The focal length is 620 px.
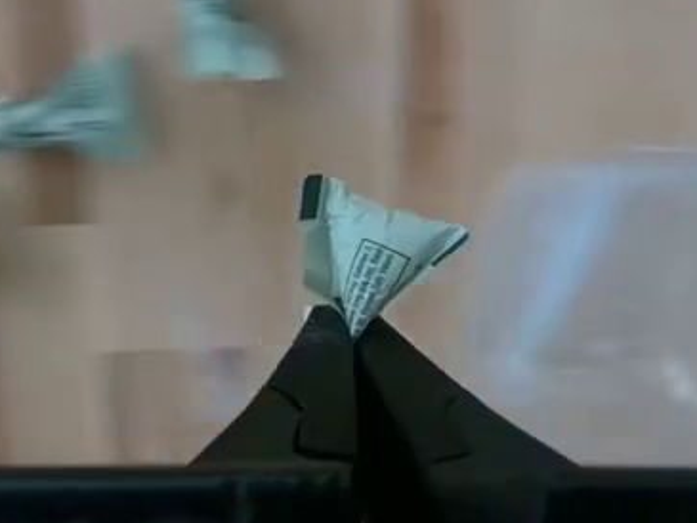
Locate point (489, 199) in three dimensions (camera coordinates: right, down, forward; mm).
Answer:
(44, -20, 200)

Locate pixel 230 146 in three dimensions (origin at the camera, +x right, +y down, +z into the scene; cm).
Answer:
(-3.5, -3.4, 18.0)

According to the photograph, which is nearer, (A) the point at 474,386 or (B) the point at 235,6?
(B) the point at 235,6

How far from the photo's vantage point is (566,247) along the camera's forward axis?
0.686 feet

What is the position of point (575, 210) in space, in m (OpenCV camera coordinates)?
(0.073, -0.017, 0.206)

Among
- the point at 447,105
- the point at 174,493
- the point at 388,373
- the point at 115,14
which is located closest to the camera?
the point at 174,493

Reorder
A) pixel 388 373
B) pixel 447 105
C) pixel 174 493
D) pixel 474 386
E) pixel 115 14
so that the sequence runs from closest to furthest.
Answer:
pixel 174 493, pixel 388 373, pixel 115 14, pixel 447 105, pixel 474 386

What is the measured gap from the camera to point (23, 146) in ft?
0.541

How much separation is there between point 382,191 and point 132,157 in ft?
0.249

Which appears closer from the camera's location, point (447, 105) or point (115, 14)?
point (115, 14)

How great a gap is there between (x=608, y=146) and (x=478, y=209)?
47 mm

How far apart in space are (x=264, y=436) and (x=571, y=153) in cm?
16.7

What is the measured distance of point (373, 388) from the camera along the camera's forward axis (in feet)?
0.265

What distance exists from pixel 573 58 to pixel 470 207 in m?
0.055

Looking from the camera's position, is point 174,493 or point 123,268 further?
point 123,268

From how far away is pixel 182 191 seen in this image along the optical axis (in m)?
0.181

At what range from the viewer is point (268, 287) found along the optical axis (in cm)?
19.3

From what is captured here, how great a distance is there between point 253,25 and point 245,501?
16.1 centimetres

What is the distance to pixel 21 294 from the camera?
0.585ft

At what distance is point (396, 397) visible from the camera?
0.245 feet

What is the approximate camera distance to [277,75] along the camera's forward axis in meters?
0.178

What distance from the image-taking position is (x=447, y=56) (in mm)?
186

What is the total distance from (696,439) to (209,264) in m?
0.188
